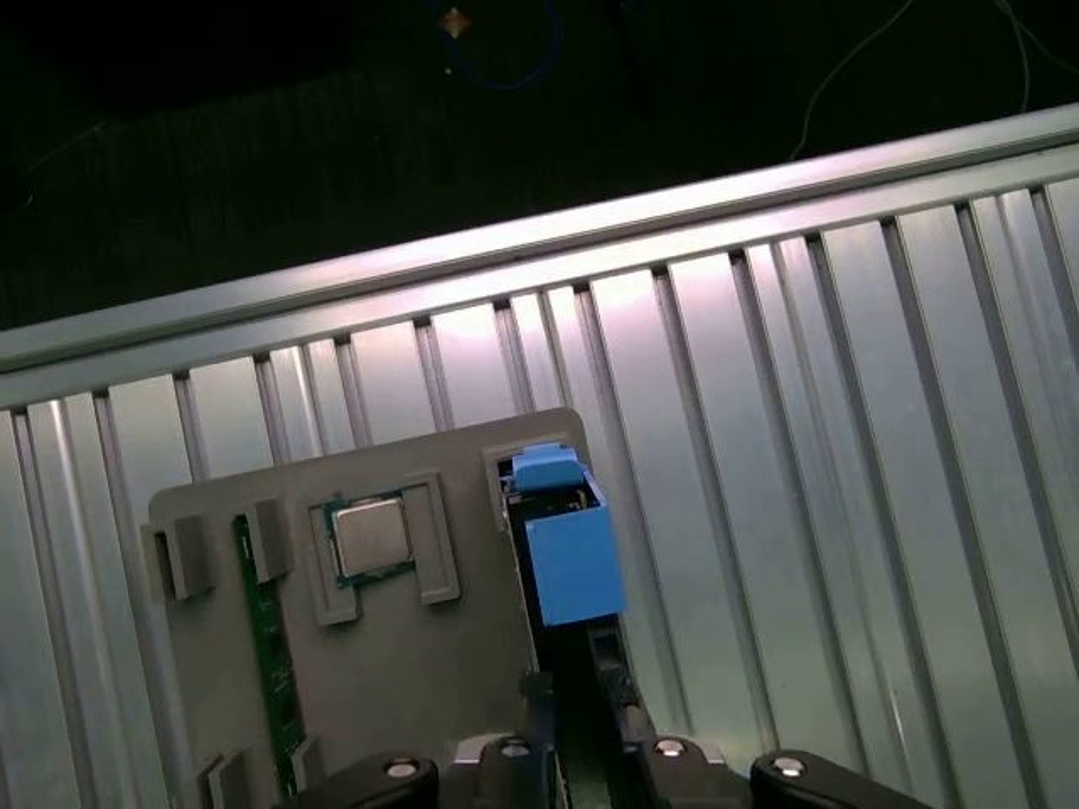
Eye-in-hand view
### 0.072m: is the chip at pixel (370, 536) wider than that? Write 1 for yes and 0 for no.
0

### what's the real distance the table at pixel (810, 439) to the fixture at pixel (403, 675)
0.223m.

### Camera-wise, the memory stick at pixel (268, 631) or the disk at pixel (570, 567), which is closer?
The disk.

